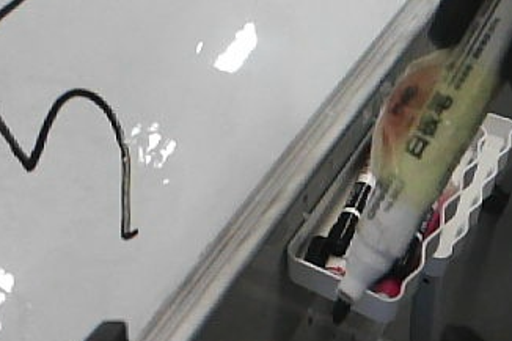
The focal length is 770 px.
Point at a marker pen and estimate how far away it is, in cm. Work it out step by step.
Pixel: (437, 102)
Opposite edges: (398, 84), (476, 130)
Apparent span = sqrt((476 - 398)^2 + (130 - 84)^2) = 91 px
Physical span ≈ 2.6 cm
Depth = focal length * physical span / apparent span = 770 * 2.6 / 91 = 22.0 cm
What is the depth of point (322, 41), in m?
0.438
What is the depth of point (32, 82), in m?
0.321
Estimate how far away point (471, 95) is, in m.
0.205
